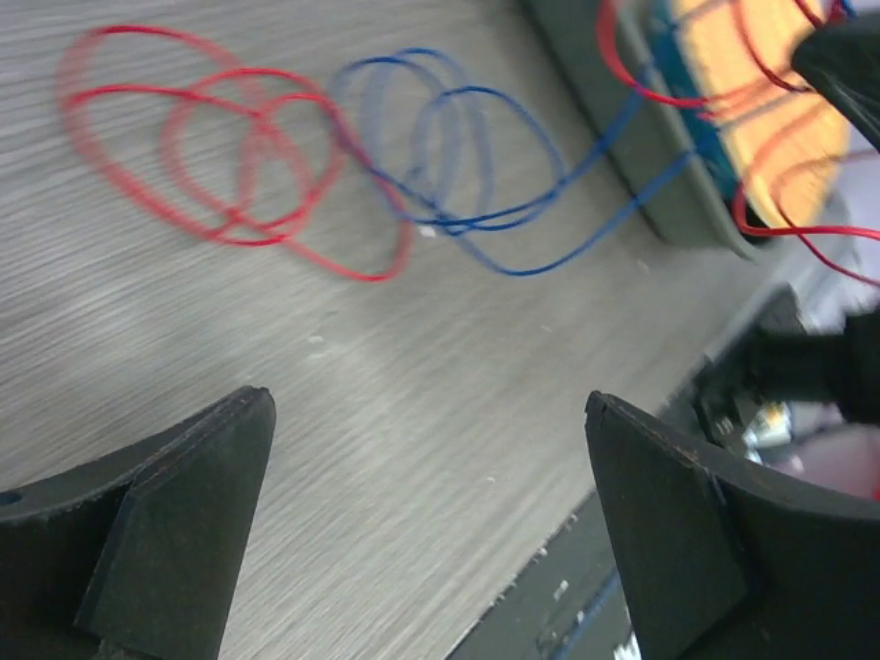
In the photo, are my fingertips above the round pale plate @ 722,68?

no

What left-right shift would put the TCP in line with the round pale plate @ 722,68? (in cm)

right 16.0 centimetres

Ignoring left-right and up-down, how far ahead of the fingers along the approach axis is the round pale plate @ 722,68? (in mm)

217 millimetres

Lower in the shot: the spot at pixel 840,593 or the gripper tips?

the spot at pixel 840,593

